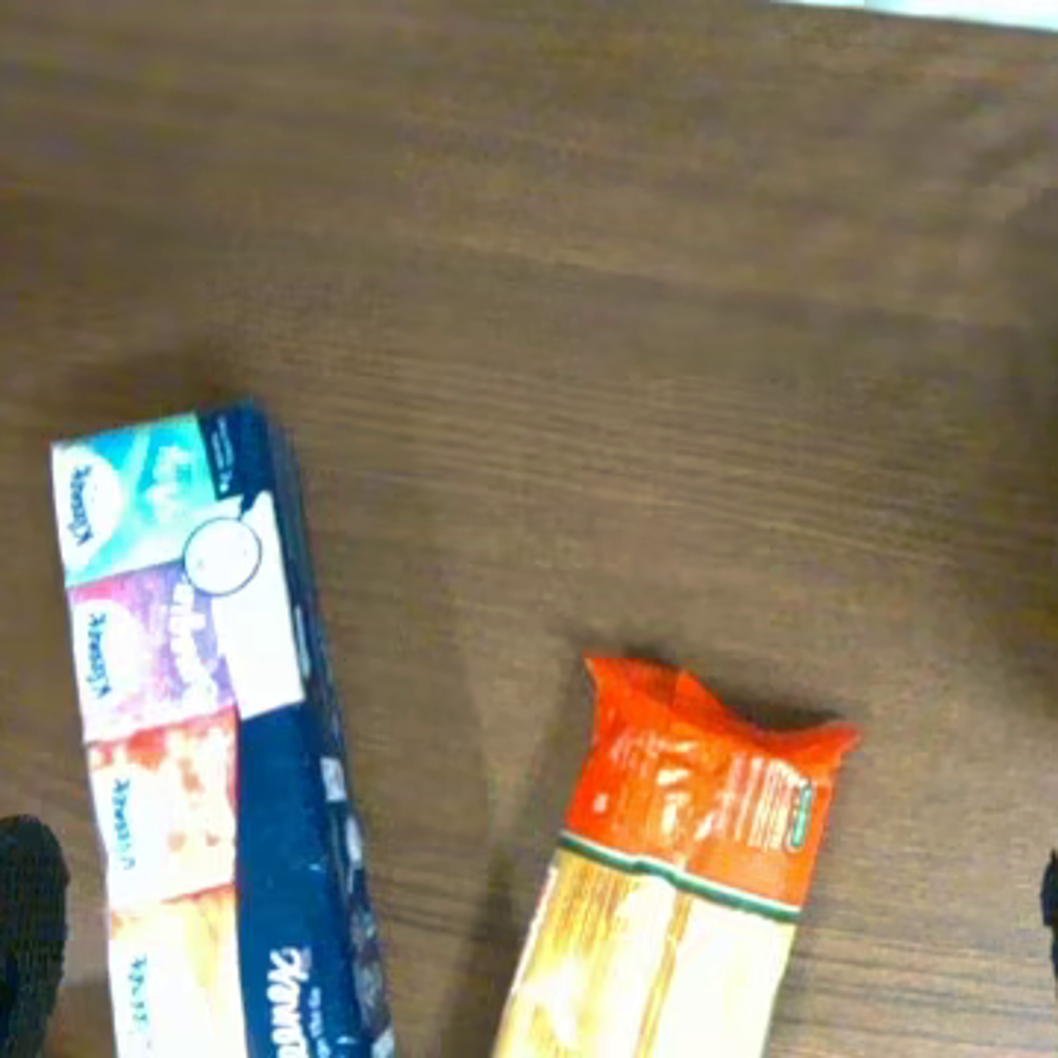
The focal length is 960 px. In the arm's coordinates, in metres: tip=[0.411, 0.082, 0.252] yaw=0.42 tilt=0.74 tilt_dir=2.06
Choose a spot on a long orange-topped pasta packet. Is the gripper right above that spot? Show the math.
Long orange-topped pasta packet: pixel (656, 950)
Where the gripper would land: (623, 828)
Error right in the picture ≈ 0.011 m
Error up in the picture ≈ -0.037 m
Picture right, in the arm's axes = (cos(yaw), sin(yaw)) = (cos(0.42), sin(0.42)) = (0.913, 0.408)
Picture up, in the arm's axes = (-sin(yaw), cos(yaw)) = (-0.408, 0.913)
Move = error right × picture right + error up × picture up = 0.011 × (0.913, 0.408) + (-0.037) × (-0.408, 0.913) = (0.025, -0.029) m
Goal = tip + move = (0.411, 0.082) + (0.025, -0.029) = (0.436, 0.053) m
Length of the move = √(0.025² + (-0.029)²) = 0.038 m
Lined up (within 0.02 m)? 0.038 ≥ 0.02, so no
